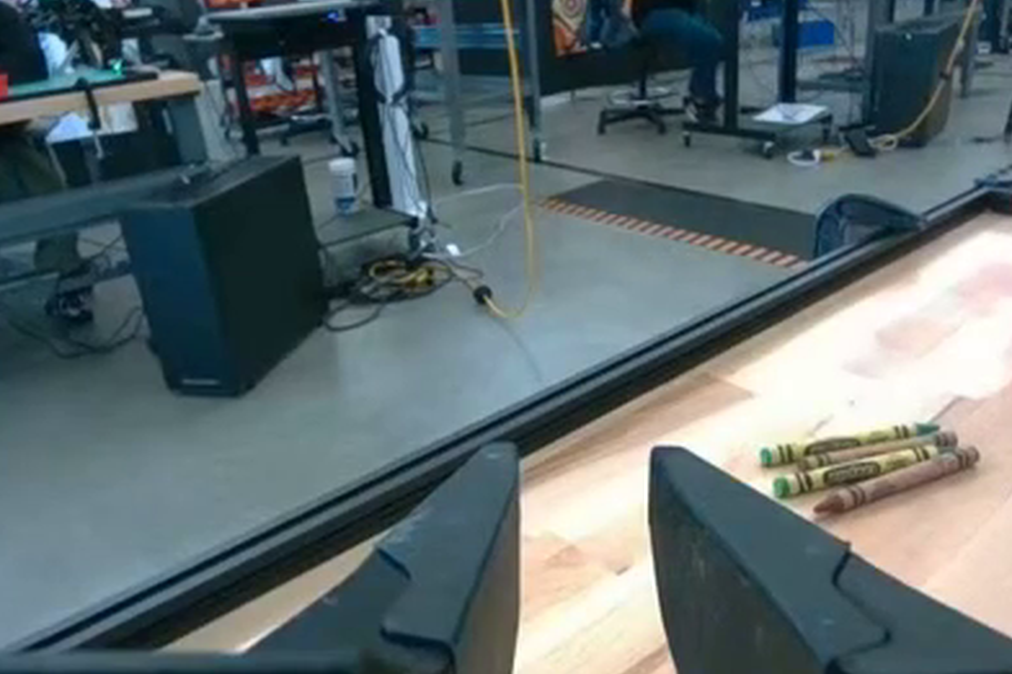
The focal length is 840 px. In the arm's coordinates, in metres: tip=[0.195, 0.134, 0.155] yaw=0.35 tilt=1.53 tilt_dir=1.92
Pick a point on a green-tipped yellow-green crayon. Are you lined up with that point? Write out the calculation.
Green-tipped yellow-green crayon: at (780, 455)
Where the gripper would land if lowered straight down: below the image
Gap right in the image ≈ 0.106 m
Gap up in the image ≈ 0.251 m
Image right, in the arm's axes = (cos(yaw), sin(yaw)) = (cos(0.35), sin(0.35)) = (0.939, 0.343)
Image up, in the arm's axes = (-sin(yaw), cos(yaw)) = (-0.343, 0.939)
Move = gap right × image right + gap up × image up = 0.106 × (0.939, 0.343) + 0.251 × (-0.343, 0.939) = (0.013, 0.272) m
Goal = tip + move = (0.195, 0.134) + (0.013, 0.272) = (0.208, 0.406) m
Distance to move = √(0.013² + 0.272²) = 0.272 m
Lined up (within 0.02 m)? 0.272 ≥ 0.02, so no
